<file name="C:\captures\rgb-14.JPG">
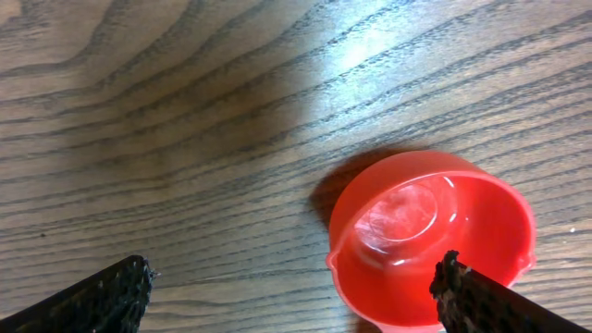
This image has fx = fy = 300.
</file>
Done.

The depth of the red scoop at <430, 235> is 12.4 cm.
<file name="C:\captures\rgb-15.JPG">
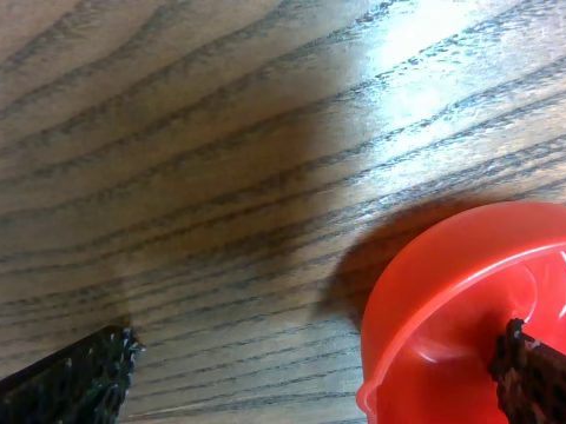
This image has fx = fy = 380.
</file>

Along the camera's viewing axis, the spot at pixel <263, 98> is 8.3 cm out.
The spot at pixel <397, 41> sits 7.9 cm from the camera.
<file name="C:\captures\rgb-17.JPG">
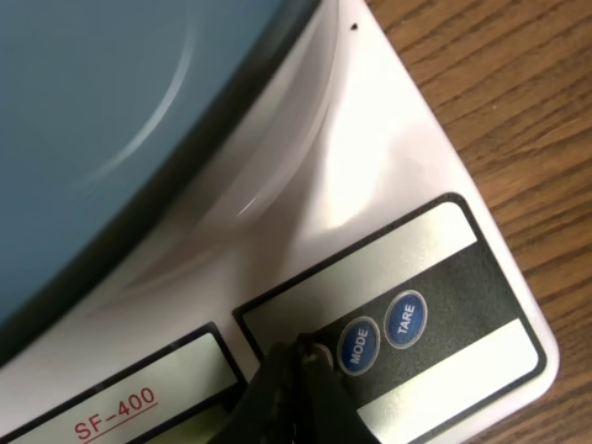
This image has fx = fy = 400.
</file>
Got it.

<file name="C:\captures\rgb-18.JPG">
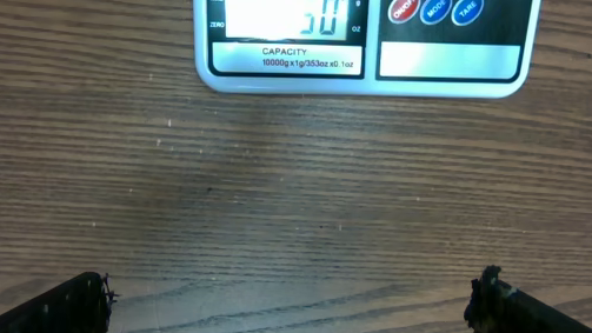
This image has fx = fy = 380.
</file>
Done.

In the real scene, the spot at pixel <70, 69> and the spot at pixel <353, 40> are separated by 13.0 cm, point to point.
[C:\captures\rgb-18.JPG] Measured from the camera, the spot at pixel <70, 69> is 17.4 cm away.
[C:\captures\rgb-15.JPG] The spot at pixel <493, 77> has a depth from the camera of 7.9 cm.
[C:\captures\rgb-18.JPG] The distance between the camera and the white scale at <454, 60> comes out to 17.2 cm.
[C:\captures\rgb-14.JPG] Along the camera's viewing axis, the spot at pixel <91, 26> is 10.0 cm out.
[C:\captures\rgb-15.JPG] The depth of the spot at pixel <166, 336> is 10.0 cm.
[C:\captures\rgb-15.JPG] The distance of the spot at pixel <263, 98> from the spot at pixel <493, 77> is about 5.0 cm.
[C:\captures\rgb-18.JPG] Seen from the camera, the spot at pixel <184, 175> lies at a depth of 18.5 cm.
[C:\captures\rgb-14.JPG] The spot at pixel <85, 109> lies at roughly 10.9 cm from the camera.
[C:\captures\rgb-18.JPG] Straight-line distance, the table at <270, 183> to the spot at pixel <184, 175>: 4.1 cm.
